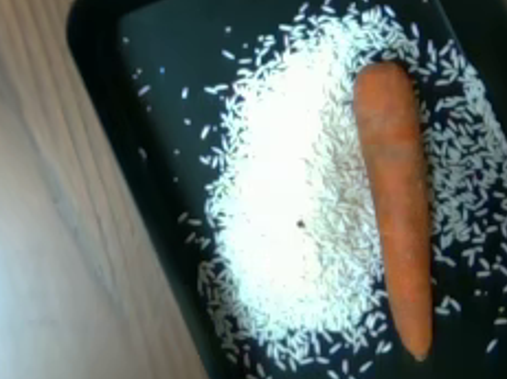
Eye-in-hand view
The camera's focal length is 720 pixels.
In reality, the carrot is 2.5 cm wide.
Measured along its longest side, the carrot is about 13.9 cm.
